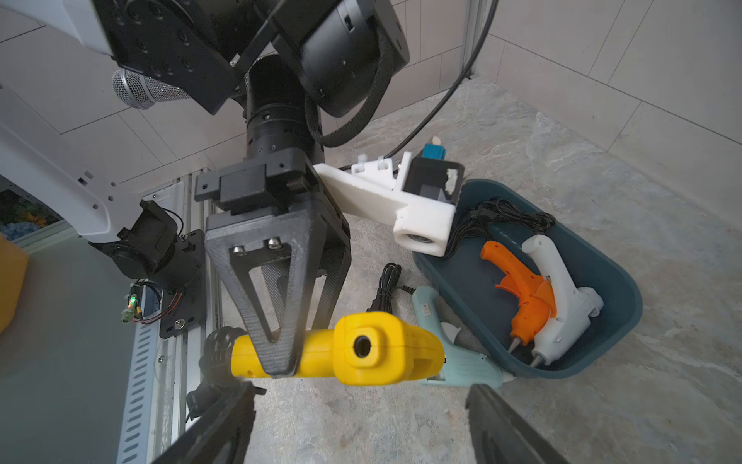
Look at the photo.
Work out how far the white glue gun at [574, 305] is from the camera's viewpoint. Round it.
0.29 m.
